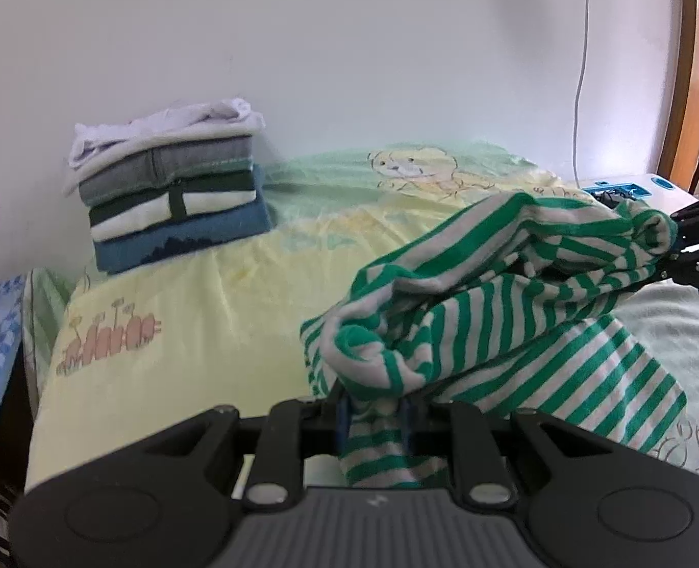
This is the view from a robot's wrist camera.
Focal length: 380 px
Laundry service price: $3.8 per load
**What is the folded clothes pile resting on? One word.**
Bed

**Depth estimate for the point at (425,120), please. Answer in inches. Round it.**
28 inches.

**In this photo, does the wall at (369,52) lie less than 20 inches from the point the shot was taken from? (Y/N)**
N.

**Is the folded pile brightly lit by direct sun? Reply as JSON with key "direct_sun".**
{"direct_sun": false}

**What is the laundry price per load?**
The laundry price is $3.8 per load.

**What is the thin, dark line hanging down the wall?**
It is a cable.

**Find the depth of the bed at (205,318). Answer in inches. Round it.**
14 inches.

